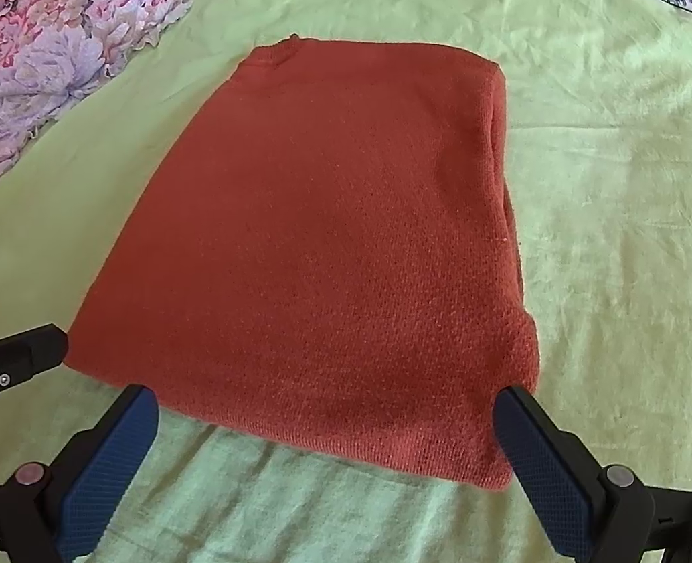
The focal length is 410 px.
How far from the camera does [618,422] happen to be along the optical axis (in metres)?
0.159

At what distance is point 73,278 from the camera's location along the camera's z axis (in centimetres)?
26.3

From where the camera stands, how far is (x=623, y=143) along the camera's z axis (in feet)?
0.843

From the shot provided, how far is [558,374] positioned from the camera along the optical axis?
7.30 inches

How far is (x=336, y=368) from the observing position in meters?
0.163

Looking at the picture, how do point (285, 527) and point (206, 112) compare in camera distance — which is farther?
point (206, 112)

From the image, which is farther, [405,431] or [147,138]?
[147,138]

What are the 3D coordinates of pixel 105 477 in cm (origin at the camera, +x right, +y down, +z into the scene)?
(-5.3, 4.5, 7.3)

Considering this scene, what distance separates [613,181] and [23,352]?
0.351 metres

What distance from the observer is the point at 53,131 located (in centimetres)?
39.9

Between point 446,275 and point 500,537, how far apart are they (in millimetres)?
121

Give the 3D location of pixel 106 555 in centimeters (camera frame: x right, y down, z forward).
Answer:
(-12.4, 14.8, 15.5)

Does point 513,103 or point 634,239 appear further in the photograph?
point 513,103

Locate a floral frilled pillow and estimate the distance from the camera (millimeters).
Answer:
(61,55), 399 millimeters

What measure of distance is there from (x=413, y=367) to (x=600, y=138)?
248mm

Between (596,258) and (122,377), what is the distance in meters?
0.272

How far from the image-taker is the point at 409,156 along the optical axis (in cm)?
22.5

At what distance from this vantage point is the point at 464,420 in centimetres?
13.9
